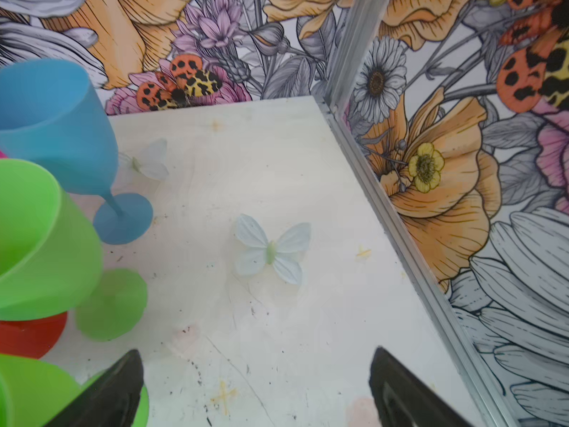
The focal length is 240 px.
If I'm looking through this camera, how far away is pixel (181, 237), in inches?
Pixel (181, 237) sits about 12 in away.
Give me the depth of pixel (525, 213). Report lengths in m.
It's 0.28 m away.
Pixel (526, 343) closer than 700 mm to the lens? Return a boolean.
True
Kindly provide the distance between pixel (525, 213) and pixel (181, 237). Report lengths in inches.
Approximately 15 in.
